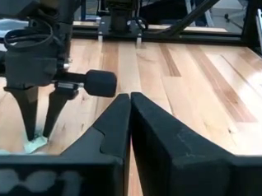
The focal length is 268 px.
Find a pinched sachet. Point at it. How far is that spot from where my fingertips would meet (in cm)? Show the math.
Where the fingertips would meet: pixel (133, 105), depth ≈ 11.0 cm
Pinched sachet: pixel (36, 143), depth ≈ 35.0 cm
Ahead = object depth − fingertip depth = 35.0 − 11.0 = 24.0 cm
Right of the fingertips ≈ -10.4 cm
Down from the fingertips ≈ 9.3 cm
Total distance = √(ahead² + right² + down²) = √(24.0² + (-10.4)² + 9.3²) = 27.8 cm
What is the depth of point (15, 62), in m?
0.286
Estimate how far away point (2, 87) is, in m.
0.486
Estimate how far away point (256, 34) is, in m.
0.757
